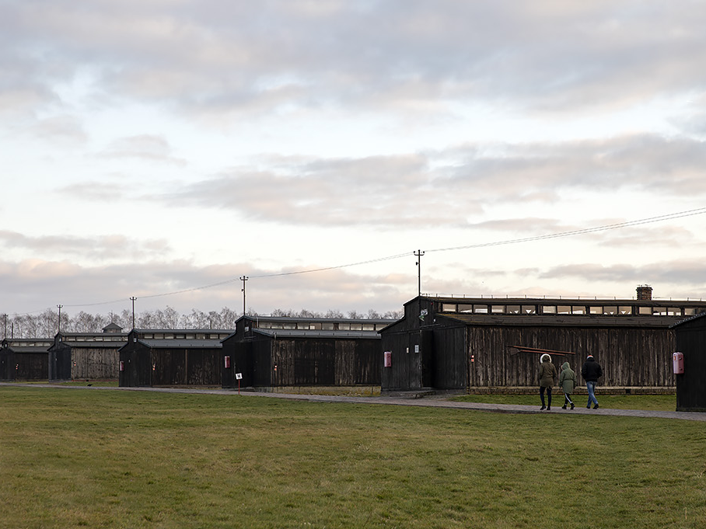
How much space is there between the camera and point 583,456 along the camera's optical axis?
72.4ft

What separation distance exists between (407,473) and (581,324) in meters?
31.6

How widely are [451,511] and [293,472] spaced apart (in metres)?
4.39

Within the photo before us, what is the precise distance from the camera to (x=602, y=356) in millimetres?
48671

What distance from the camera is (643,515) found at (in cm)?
1585

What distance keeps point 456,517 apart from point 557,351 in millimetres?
34004

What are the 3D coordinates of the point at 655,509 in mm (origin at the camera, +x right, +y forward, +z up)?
(5465, 16138, -4449)

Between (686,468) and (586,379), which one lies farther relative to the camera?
(586,379)

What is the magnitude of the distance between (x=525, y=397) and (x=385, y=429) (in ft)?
65.2

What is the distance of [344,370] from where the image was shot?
6517 cm

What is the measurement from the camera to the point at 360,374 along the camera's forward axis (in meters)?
65.6

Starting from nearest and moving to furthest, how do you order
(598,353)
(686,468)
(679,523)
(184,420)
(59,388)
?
1. (679,523)
2. (686,468)
3. (184,420)
4. (598,353)
5. (59,388)

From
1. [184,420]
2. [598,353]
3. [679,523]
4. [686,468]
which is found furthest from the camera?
[598,353]

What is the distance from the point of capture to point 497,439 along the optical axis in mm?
25102

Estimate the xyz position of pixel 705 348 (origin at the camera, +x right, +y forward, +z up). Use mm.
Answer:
(13923, 35227, -3321)

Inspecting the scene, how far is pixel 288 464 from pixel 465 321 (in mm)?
28818

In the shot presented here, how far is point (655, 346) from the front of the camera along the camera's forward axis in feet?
162

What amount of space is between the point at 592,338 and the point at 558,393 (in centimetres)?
438

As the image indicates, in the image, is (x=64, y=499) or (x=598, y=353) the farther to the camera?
(x=598, y=353)

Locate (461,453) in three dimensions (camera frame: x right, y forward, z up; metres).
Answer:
(2.68, 22.26, -4.67)

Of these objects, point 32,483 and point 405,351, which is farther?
point 405,351

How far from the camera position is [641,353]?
1935 inches

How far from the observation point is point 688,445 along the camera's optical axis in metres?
22.4
